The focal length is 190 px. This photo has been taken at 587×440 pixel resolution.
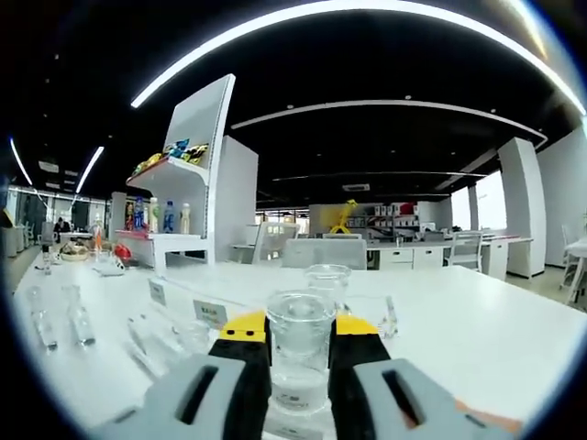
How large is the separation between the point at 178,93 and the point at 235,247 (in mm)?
2545

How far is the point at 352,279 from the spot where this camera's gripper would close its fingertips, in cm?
65.8

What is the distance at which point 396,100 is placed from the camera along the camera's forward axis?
2.065 meters

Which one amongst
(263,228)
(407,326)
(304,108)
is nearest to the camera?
(407,326)

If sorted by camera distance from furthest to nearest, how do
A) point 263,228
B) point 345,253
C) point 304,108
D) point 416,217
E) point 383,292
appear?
point 416,217 → point 304,108 → point 263,228 → point 345,253 → point 383,292

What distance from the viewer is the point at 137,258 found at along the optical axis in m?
0.723

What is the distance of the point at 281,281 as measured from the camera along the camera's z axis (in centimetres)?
70.6

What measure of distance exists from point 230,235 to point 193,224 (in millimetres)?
2020

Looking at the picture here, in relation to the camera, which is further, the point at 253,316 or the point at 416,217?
the point at 416,217

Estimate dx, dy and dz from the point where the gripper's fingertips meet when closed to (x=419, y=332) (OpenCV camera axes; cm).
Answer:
(20.2, 14.7, 13.3)

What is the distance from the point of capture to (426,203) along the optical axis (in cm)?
495.4

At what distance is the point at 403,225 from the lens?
5.059 m

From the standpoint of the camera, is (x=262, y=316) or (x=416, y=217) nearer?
(x=262, y=316)

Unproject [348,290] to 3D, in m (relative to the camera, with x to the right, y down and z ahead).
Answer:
(0.152, 0.223, 0.586)

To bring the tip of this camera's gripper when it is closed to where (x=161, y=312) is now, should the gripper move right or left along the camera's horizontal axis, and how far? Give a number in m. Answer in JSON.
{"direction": "left", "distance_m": 0.199}

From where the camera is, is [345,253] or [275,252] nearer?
[345,253]

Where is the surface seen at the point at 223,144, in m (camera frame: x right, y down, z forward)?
(-1.338, -1.310, 2.927)

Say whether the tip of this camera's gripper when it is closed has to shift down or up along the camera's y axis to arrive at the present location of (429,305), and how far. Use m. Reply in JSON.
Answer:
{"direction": "down", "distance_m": 0.154}

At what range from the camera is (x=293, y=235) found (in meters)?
1.637

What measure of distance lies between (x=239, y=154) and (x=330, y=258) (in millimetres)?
2943

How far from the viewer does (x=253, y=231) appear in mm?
2817

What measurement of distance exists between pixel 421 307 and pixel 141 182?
1.561 meters

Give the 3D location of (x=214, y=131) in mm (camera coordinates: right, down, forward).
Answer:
(-549, -561, 1030)

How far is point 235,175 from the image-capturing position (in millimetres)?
3138

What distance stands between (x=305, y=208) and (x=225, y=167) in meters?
2.961

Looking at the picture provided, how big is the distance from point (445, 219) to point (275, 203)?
523.3 cm

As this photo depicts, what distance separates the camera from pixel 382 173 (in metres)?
4.769
